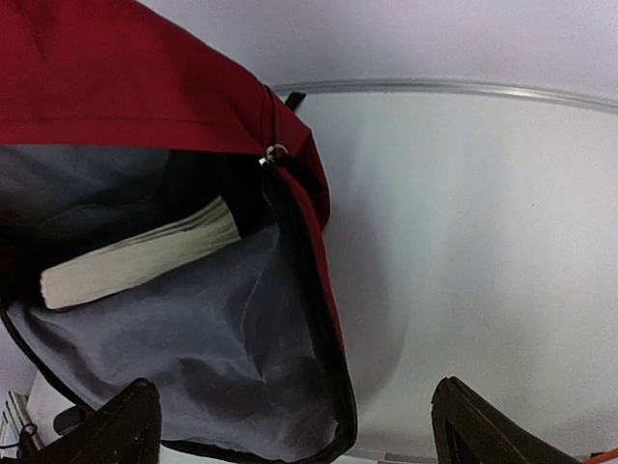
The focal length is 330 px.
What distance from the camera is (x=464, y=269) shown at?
266 mm

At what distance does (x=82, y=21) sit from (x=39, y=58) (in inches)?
1.21

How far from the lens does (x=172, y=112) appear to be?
151mm

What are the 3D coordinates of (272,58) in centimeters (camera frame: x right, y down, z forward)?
(-4.8, -28.6, 49.6)

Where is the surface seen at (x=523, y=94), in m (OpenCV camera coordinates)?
(0.273, -0.170, 0.323)

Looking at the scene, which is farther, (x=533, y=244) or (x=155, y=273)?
(x=533, y=244)

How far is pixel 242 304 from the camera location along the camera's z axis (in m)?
0.170

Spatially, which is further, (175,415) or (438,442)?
(175,415)

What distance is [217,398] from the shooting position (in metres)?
0.176

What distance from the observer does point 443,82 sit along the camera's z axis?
0.391m

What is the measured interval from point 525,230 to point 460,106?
178 mm

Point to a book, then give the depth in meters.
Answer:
(146,255), 0.179 meters

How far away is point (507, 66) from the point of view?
33.1 cm

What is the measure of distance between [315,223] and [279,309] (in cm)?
5.0

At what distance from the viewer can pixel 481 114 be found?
33.2 centimetres

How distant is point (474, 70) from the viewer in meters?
0.362

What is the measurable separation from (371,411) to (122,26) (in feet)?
1.036
